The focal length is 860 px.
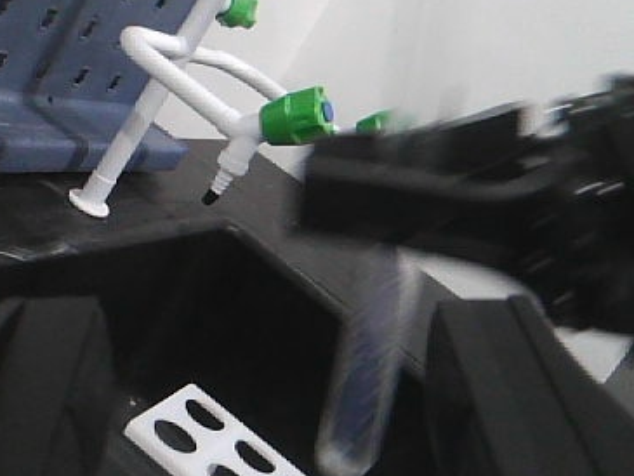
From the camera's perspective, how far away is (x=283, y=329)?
1038 millimetres

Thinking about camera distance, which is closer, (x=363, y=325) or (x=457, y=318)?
(x=457, y=318)

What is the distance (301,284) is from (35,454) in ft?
3.12

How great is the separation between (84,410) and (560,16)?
4.521 feet

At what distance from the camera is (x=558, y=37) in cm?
136.8

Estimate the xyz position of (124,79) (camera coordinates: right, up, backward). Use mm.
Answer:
(-229, 188, -983)

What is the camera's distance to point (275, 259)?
104.9 centimetres

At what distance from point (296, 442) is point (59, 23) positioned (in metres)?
0.54

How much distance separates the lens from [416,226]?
287 mm

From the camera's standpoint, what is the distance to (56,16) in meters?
0.80

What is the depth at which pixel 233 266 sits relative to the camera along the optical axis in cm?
104.8

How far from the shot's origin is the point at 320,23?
147.8 centimetres

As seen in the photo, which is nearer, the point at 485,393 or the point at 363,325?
the point at 485,393

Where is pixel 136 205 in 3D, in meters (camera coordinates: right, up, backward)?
(-0.197, 0.034, -0.920)

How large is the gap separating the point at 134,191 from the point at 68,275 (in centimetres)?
22.1

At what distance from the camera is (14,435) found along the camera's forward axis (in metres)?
0.09

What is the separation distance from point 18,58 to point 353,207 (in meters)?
0.62

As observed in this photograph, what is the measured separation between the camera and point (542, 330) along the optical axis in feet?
0.37

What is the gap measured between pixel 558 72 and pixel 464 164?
1.14 meters

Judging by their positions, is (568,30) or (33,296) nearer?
(33,296)

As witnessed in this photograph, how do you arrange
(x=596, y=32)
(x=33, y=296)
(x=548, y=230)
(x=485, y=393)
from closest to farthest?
(x=485, y=393) < (x=548, y=230) < (x=33, y=296) < (x=596, y=32)

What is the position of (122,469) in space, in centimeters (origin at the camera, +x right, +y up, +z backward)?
(-12.1, -14.3, -54.3)

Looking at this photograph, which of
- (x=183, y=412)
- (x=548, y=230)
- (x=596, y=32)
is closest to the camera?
(x=548, y=230)
